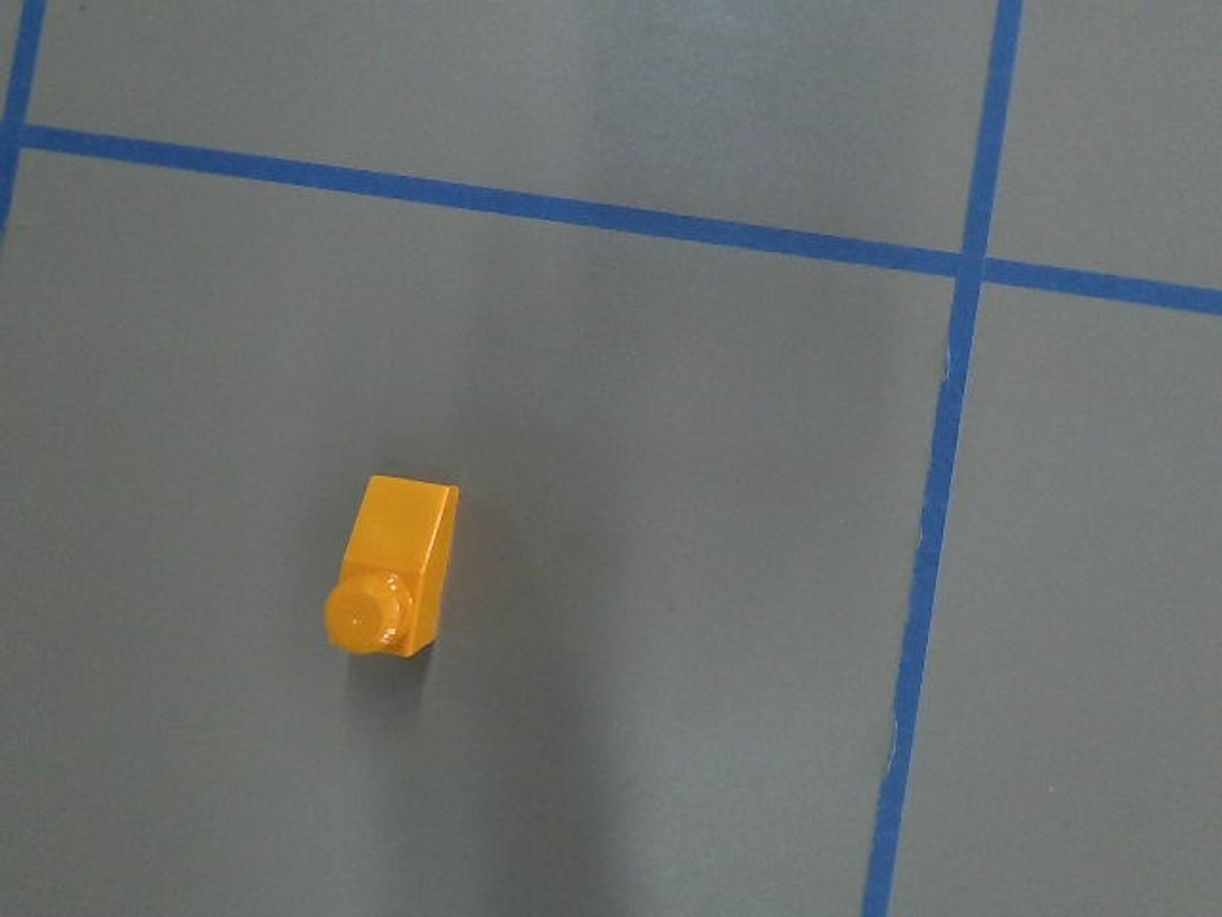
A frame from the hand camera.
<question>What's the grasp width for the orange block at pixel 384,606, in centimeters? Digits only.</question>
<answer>3.8</answer>
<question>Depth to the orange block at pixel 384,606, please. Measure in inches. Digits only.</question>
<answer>12.1</answer>
